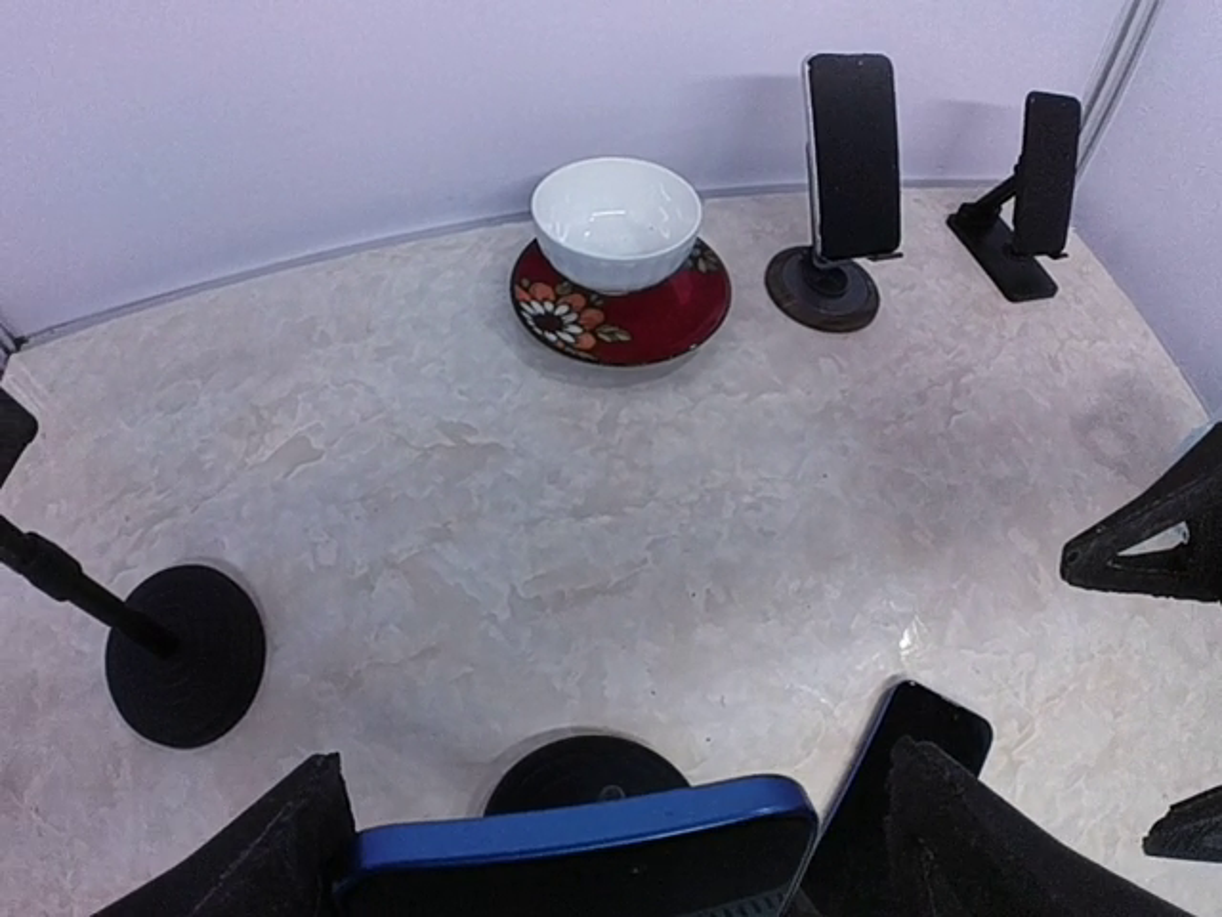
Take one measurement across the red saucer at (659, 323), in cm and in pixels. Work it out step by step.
Actual size ≈ 15.3 cm
Opposite edges: (514, 303), (730, 303)
Size in the image = 730 - 514 = 216 px
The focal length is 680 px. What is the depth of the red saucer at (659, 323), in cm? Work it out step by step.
Depth = focal length * actual size / size in the image = 680 * 15.3 / 216 = 48.2 cm
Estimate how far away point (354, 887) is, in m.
0.074
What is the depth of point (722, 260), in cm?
52.0
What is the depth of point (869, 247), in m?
0.439
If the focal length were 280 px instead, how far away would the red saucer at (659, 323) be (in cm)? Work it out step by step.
Depth = focal length * actual size / size in the image = 280 * 15.3 / 216 = 19.8 cm
